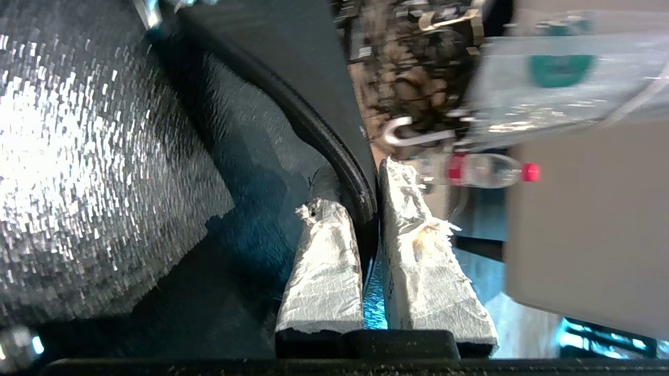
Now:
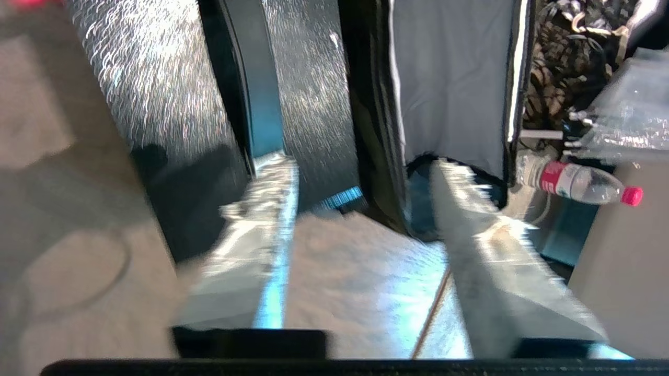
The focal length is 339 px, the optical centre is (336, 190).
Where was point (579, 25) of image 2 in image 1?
[432, 22]
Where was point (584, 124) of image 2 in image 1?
[462, 122]
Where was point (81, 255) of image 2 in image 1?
out of view
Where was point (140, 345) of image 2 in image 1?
out of view
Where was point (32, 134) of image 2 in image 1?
out of view
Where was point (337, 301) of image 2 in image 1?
out of view
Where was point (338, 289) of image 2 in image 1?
out of view
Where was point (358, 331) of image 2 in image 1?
out of view
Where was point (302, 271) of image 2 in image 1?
out of view
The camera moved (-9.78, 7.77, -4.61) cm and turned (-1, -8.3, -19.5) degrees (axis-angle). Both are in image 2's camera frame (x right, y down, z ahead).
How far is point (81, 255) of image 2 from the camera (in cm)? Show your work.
Match in image 1: out of view, so can't triangulate
Depth by eye: about 31.6 cm
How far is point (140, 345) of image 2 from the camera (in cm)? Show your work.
Match in image 1: out of view, so can't triangulate
Depth by eye: about 37.0 cm
